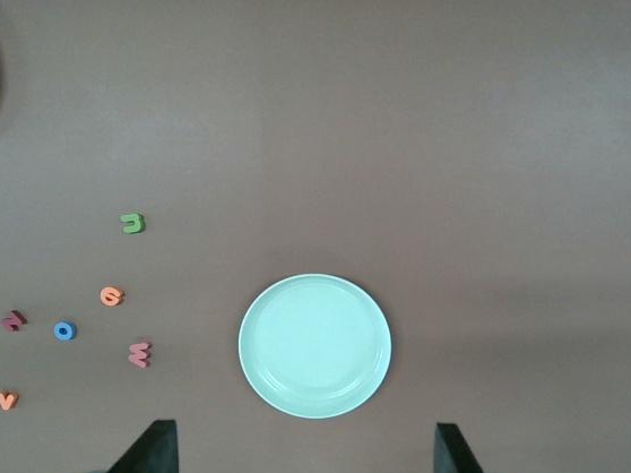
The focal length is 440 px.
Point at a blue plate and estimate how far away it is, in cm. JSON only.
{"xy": [314, 342], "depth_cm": 58.7}
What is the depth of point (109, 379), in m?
0.609
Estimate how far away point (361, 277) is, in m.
0.574
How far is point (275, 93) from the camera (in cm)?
53.4
